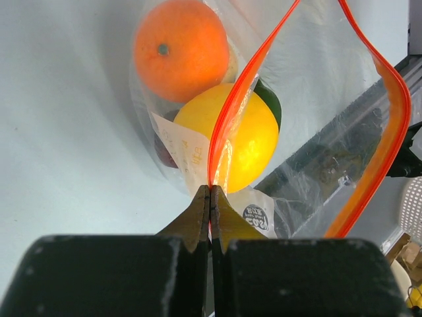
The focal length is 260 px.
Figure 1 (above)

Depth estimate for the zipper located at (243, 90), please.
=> Approximately 159 mm.
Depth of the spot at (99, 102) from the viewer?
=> 266 mm.
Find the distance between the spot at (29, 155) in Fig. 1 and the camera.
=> It's roughly 246 mm from the lens.
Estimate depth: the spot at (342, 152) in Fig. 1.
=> Estimated at 529 mm.
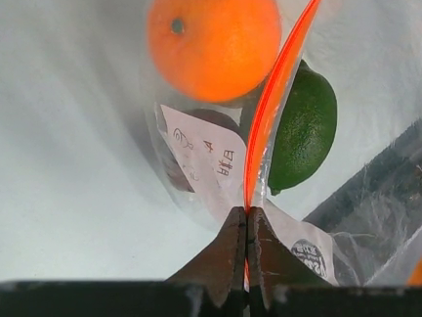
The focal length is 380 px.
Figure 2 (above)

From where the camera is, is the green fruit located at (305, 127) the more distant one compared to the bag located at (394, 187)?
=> No
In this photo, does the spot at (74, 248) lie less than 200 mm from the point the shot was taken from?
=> No
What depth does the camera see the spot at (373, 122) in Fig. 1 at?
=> Estimated at 545 mm.
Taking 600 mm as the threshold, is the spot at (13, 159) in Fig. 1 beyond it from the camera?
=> No
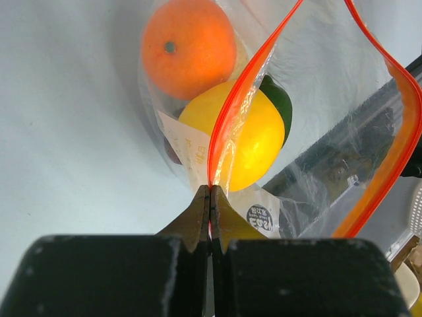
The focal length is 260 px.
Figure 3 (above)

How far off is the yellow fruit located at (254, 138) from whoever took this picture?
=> The camera is 188 mm from the yellow fruit located at (254, 138).
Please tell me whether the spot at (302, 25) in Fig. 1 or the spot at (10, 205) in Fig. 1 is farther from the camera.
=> The spot at (302, 25) in Fig. 1 is the more distant one.
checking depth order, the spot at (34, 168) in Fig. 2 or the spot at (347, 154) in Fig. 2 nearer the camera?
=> The spot at (34, 168) in Fig. 2 is the nearer one.
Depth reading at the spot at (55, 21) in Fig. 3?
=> The spot at (55, 21) in Fig. 3 sits about 227 mm away.
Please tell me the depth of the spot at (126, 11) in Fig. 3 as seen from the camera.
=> It's about 252 mm away.
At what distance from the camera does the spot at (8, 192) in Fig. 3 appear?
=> Around 247 mm.
